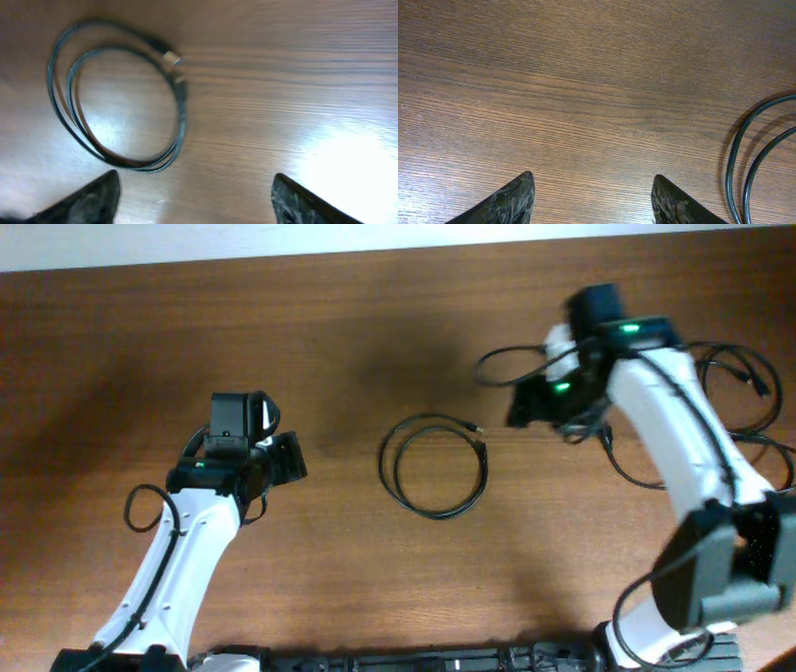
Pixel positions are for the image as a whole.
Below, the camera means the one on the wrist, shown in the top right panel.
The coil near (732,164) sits 17.7cm from the gripper's fingertips.
